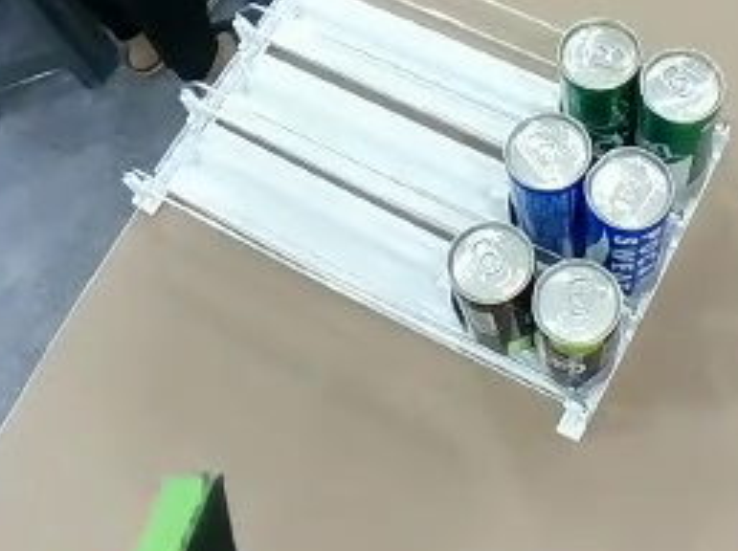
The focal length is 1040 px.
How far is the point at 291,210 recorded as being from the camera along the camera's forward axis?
76.2 centimetres

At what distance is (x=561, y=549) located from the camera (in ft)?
2.14

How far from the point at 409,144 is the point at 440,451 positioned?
0.23m

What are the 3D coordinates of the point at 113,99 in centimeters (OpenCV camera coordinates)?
(-49.3, -32.7, 191.8)

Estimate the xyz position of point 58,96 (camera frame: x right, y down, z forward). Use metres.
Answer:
(-0.612, -0.337, 1.944)

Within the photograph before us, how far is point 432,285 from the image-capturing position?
0.72 metres

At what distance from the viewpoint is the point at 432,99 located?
771 millimetres

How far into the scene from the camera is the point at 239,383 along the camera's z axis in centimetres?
73.1

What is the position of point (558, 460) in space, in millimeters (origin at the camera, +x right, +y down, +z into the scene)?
(123, 124, 673)

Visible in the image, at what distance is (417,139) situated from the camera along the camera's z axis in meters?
0.76

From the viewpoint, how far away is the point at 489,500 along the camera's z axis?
0.67m

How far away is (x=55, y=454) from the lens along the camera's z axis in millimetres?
740

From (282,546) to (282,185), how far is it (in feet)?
0.86

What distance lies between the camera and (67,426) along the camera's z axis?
0.74 meters

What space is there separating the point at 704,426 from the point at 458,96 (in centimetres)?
30.4

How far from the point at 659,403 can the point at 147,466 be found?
0.36 meters

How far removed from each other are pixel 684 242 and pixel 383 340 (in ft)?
0.73

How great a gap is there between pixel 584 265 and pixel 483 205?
0.533ft
